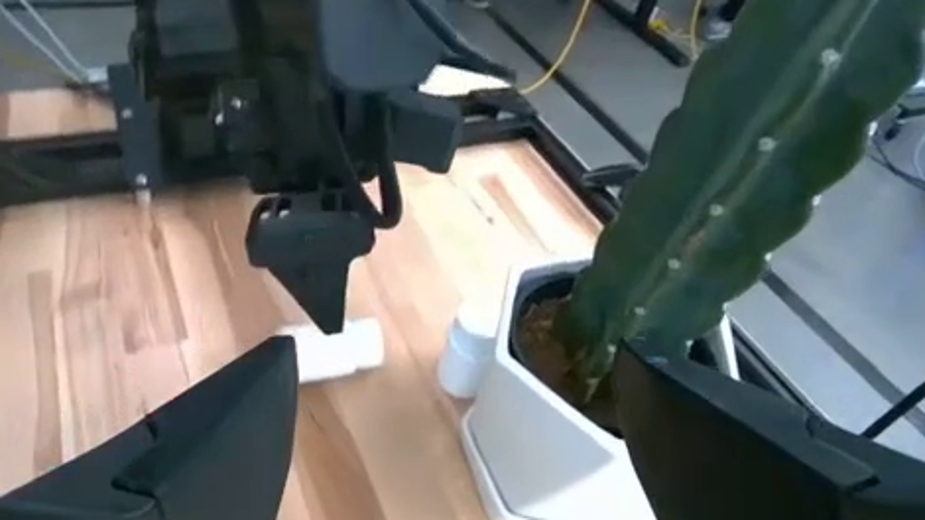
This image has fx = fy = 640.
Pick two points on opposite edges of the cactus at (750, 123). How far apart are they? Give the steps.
Actual size ≈ 6.7 cm
Edge pixels: (691, 74), (825, 186)
Size in the image = √((825 - 691)² + (186 - 74)²) = 175 px
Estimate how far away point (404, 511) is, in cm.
40.0
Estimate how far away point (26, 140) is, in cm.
57.6
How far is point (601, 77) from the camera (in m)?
2.79
